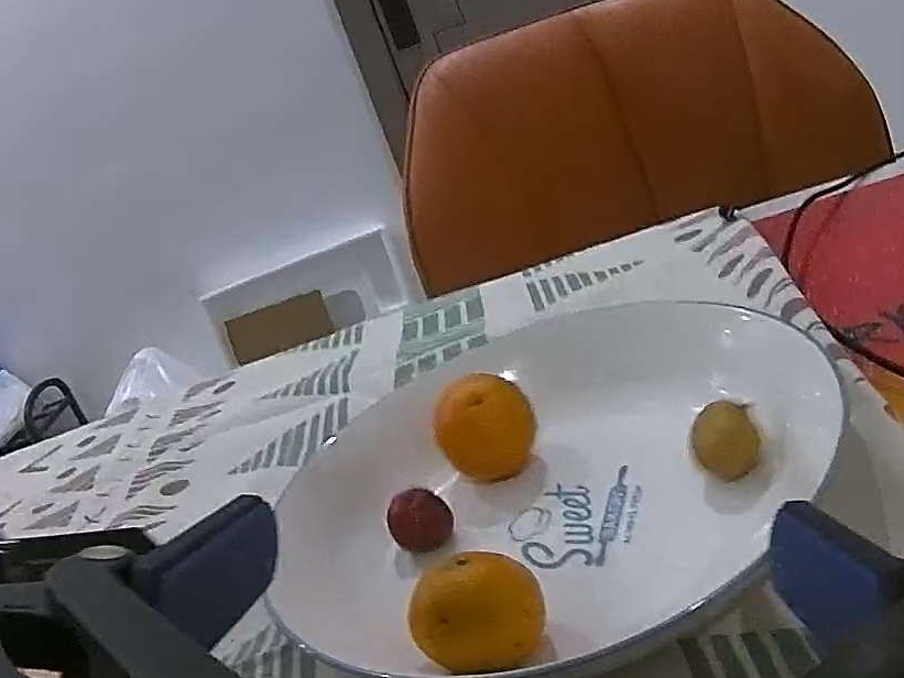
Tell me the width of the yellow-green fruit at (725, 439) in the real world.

~2.3cm

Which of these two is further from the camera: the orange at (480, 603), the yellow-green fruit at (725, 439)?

the yellow-green fruit

